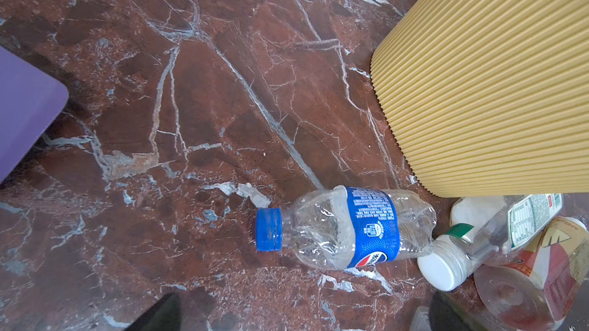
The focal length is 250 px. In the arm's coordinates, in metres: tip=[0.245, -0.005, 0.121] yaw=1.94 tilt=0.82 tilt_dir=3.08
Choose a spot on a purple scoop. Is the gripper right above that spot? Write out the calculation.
Purple scoop: at (10, 121)
Where the gripper would land: (242, 272)
Gap right in the picture: about -0.142 m
Gap up in the picture: about 0.086 m
Picture right, in the arm's axes = (cos(yaw), sin(yaw)) = (cos(1.94), sin(1.94)) = (-0.361, 0.933)
Picture up, in the arm's axes = (-sin(yaw), cos(yaw)) = (-0.933, -0.361)
Move = gap right * picture right + gap up * picture up = -0.142 * (-0.361, 0.933) + 0.086 * (-0.933, -0.361) = (-0.029, -0.164) m
New position = tip + move = (0.245, -0.005) + (-0.029, -0.164) = (0.216, -0.169) m
Length of the move = sqrt((-0.029)^2 + (-0.164)^2) = 0.167 m
Lined up (within 0.02 m)? 0.167 >= 0.02, so no
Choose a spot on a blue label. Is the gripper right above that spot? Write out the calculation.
Blue label: at (373, 215)
Where the gripper would land: (242, 272)
Gap right in the picture: about 0.093 m
Gap up in the picture: about 0.040 m
Picture right, in the arm's axes = (cos(yaw), sin(yaw)) = (cos(1.94), sin(1.94)) = (-0.361, 0.933)
Picture up, in the arm's axes = (-sin(yaw), cos(yaw)) = (-0.933, -0.361)
Move = gap right * picture right + gap up * picture up = 0.093 * (-0.361, 0.933) + 0.040 * (-0.933, -0.361) = (-0.071, 0.072) m
New position = tip + move = (0.245, -0.005) + (-0.071, 0.072) = (0.174, 0.067) m
Length of the move = sqrt((-0.071)^2 + 0.072^2) = 0.101 m
Lined up (within 0.02 m)? 0.101 >= 0.02, so no
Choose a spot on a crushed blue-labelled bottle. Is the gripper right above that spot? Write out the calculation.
Crushed blue-labelled bottle: at (343, 227)
Where the gripper would land: (242, 272)
Gap right in the picture: about 0.068 m
Gap up in the picture: about 0.031 m
Picture right, in the arm's axes = (cos(yaw), sin(yaw)) = (cos(1.94), sin(1.94)) = (-0.361, 0.933)
Picture up, in the arm's axes = (-sin(yaw), cos(yaw)) = (-0.933, -0.361)
Move = gap right * picture right + gap up * picture up = 0.068 * (-0.361, 0.933) + 0.031 * (-0.933, -0.361) = (-0.053, 0.052) m
New position = tip + move = (0.245, -0.005) + (-0.053, 0.052) = (0.192, 0.047) m
Length of the move = sqrt((-0.053)^2 + 0.052^2) = 0.074 m
Lined up (within 0.02 m)? 0.074 >= 0.02, so no
